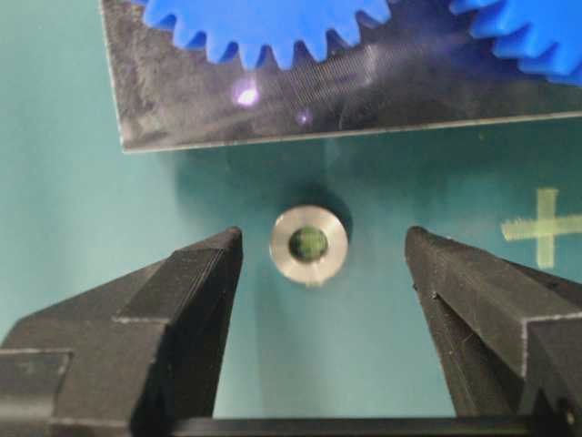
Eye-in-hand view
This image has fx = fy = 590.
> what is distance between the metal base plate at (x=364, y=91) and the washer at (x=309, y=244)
About 54 millimeters
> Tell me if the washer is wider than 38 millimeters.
No
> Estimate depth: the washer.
About 183 millimeters
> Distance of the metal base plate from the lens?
About 148 millimeters
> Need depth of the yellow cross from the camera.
About 180 millimeters
